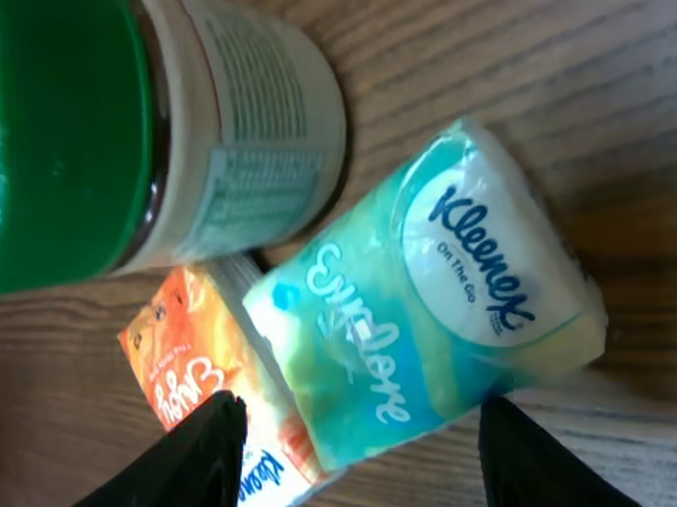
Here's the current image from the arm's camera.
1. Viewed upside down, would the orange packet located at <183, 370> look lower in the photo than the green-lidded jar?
no
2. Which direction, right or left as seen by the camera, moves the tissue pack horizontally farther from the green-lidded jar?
right
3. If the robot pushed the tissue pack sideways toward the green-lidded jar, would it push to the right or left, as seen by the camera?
left
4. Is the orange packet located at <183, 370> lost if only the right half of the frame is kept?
yes
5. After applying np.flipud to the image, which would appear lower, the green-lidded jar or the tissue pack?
the green-lidded jar
